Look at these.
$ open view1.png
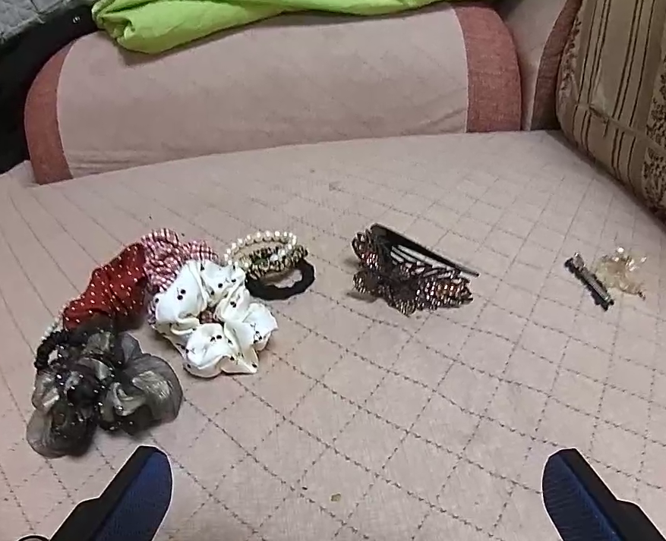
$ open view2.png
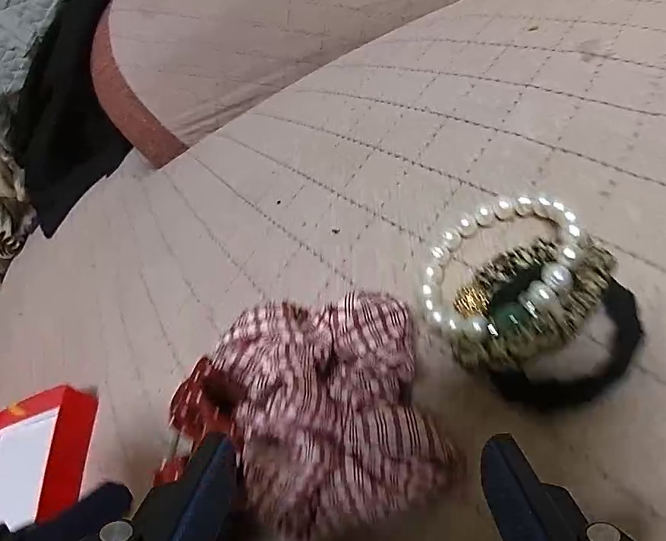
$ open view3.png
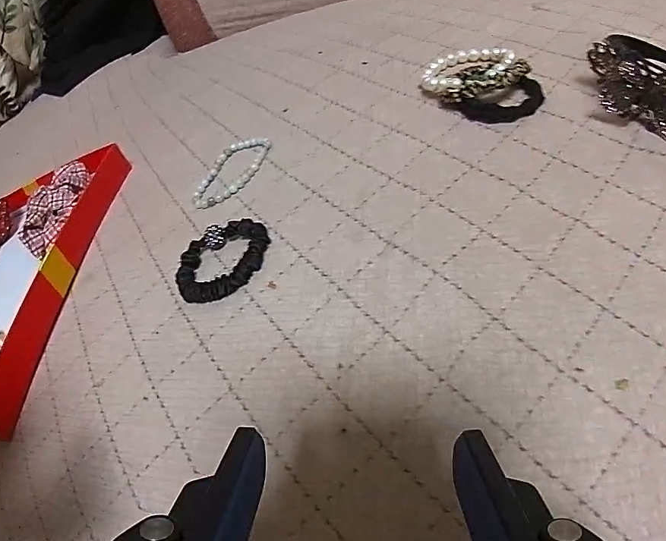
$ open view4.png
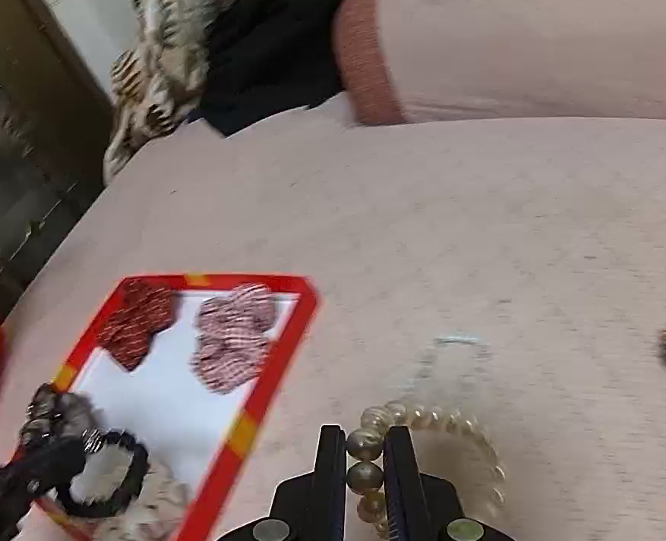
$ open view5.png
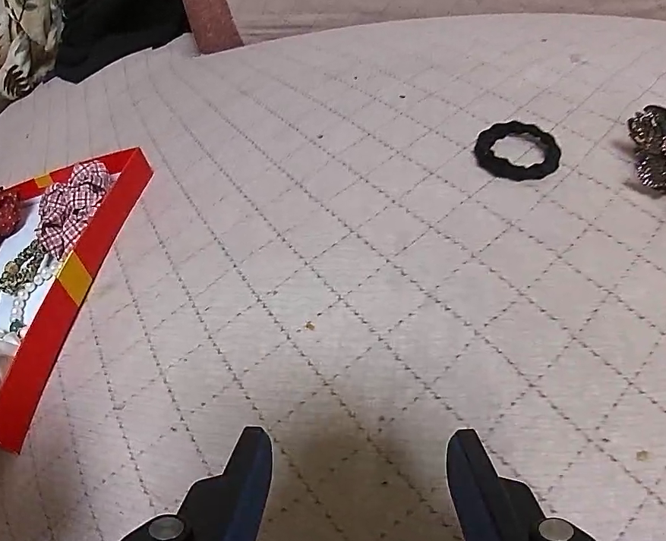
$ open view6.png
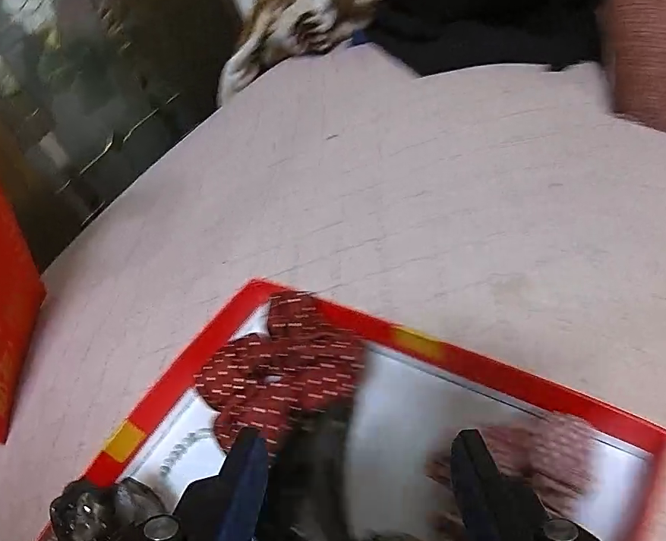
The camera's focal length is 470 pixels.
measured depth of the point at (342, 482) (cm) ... 20.6
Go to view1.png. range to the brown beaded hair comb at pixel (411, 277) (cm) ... 32.6
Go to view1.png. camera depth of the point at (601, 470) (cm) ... 20.8
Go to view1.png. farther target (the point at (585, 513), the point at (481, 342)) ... point at (481, 342)
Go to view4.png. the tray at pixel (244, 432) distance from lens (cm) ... 29.8
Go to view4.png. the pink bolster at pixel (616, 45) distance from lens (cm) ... 39.3
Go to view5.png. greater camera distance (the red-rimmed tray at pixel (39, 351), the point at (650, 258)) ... red-rimmed tray at pixel (39, 351)
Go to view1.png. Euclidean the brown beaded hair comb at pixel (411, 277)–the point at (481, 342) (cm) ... 6.7
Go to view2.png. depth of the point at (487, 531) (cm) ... 12.1
